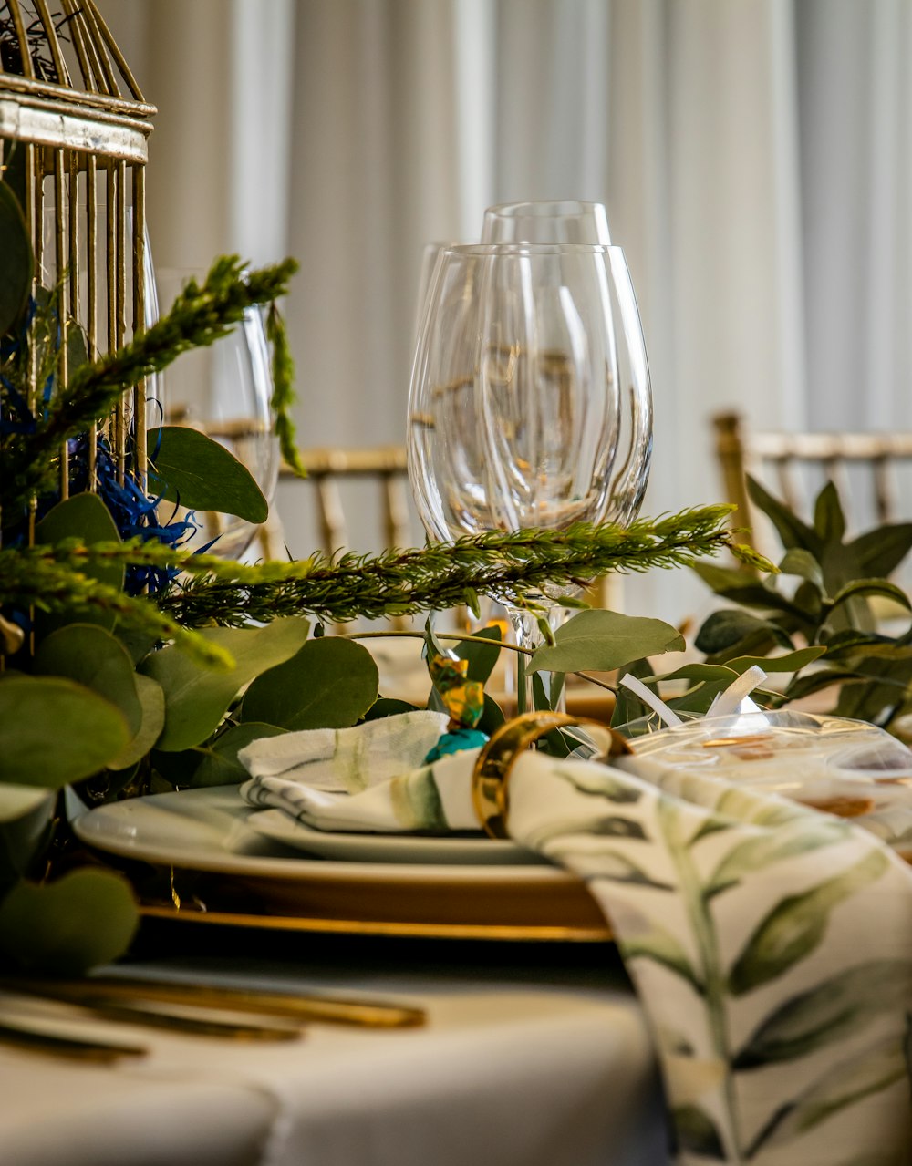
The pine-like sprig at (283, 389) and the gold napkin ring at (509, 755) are 16.4 centimeters apart.
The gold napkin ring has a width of 5.1 centimeters.
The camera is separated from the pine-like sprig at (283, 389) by 79.6 centimeters.
